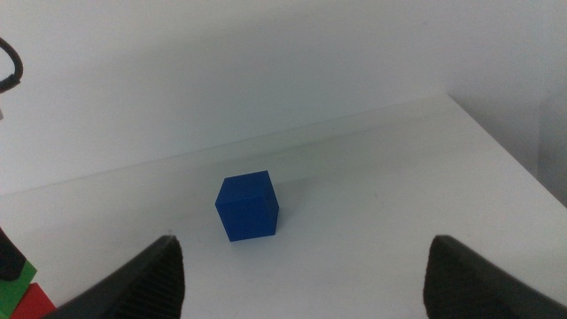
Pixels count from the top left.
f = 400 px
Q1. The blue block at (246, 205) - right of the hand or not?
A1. no

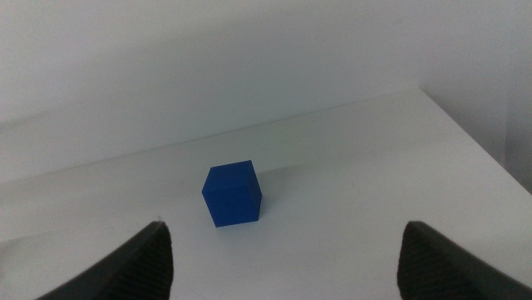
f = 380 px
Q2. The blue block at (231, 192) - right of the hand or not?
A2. no

